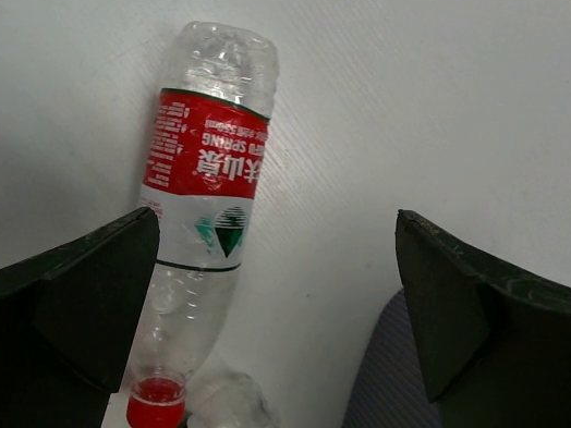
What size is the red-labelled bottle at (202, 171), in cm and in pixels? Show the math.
Actual size: about 20.5 cm
Opposite edges: (164, 392), (228, 26)
Apparent size = sqrt((228 - 164)^2 + (392 - 26)^2) = 372 px
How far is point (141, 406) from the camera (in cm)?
23.4
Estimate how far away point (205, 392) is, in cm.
28.9
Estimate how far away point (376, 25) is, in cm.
31.0
